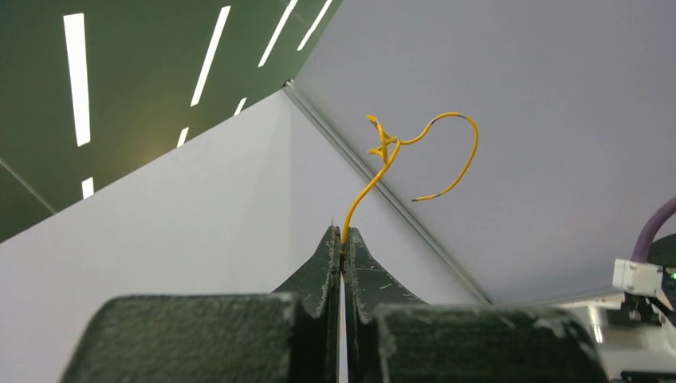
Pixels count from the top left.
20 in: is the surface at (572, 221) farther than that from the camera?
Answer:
yes
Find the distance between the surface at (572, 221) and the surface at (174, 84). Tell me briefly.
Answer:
About 106.7 in.
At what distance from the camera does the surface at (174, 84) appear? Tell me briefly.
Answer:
Roughly 102.5 in.
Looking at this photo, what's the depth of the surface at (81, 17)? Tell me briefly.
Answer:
Somewhere near 66.5 in.
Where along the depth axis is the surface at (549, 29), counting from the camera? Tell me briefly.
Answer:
It's roughly 25.2 in from the lens.
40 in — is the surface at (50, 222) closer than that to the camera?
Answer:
yes
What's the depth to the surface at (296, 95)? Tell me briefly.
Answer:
Roughly 40.6 in from the viewpoint.
